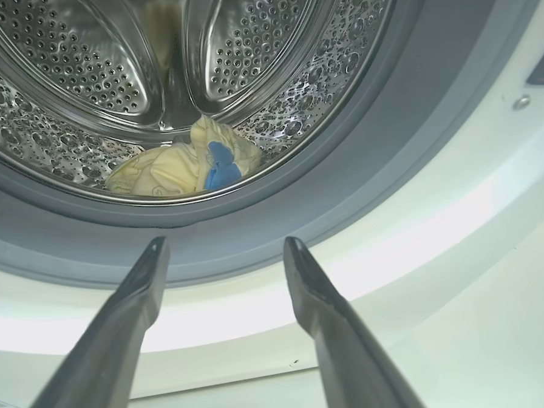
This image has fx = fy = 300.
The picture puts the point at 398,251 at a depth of 24.3 centimetres.
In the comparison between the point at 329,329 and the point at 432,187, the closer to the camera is the point at 329,329.
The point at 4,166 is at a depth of 18.3 centimetres.
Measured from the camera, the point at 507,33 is 12.9 centimetres away.
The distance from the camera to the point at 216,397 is 44.0 centimetres.
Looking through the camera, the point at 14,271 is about 16.0 centimetres away.
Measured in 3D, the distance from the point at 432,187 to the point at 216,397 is 42.9 centimetres.
